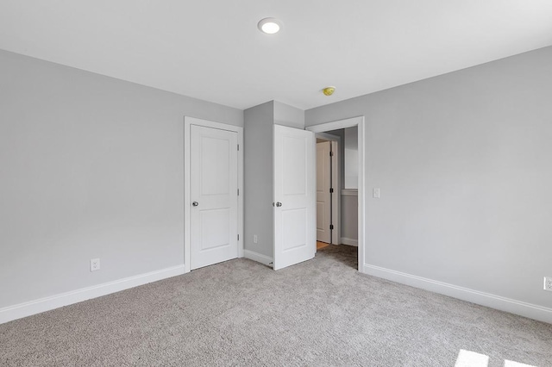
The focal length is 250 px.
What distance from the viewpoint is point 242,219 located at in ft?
13.2

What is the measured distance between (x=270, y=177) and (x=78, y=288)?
2455mm

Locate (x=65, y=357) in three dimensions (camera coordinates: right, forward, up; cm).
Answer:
(-143, 172, -118)

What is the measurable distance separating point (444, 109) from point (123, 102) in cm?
349

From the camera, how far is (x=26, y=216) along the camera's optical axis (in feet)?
7.43

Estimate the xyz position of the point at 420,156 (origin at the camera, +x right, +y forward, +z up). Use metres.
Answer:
(1.62, 2.85, 0.31)

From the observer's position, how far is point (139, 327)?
81.3 inches

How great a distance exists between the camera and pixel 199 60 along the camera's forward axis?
239 centimetres

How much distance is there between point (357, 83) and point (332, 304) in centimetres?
242

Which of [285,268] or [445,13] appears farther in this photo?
[285,268]

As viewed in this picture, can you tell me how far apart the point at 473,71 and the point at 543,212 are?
1430mm

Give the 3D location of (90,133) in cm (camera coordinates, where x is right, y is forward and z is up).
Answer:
(-191, 261, 51)

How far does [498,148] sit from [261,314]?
268 cm

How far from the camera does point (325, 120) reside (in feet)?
12.3

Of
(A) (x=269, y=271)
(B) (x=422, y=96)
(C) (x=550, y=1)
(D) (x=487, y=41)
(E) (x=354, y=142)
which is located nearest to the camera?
(C) (x=550, y=1)

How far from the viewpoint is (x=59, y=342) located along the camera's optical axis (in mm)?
1883

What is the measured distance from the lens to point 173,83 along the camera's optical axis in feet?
9.61

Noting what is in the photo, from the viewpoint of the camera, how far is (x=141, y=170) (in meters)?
2.96

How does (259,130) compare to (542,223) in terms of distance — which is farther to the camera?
(259,130)

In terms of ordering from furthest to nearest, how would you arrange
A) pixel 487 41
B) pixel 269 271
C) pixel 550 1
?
pixel 269 271
pixel 487 41
pixel 550 1

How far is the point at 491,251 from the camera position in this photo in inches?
95.2

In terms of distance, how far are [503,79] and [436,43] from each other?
0.83 metres

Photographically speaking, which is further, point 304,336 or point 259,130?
point 259,130
